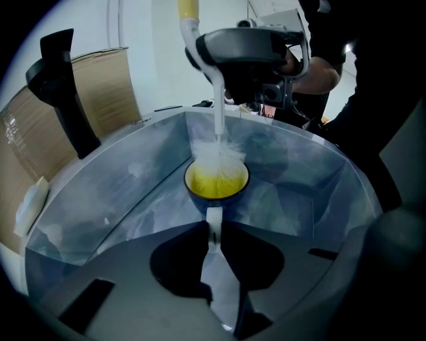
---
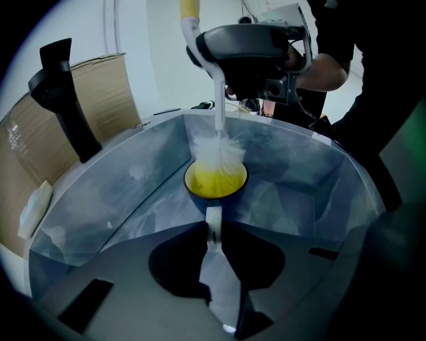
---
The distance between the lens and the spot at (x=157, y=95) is 432 millimeters.
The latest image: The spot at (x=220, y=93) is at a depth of 79 millimeters.
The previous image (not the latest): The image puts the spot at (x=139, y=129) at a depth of 145 millimeters.
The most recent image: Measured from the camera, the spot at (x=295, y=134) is 136 millimeters away.
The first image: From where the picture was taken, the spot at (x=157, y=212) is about 173 millimeters away.
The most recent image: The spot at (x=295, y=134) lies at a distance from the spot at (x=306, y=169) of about 76 millimeters.
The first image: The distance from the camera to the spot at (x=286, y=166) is 173 millimeters.
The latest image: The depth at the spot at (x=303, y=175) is 163 millimeters.
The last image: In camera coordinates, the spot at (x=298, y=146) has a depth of 143 millimeters.
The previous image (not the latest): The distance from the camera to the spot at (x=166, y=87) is 444 millimeters.
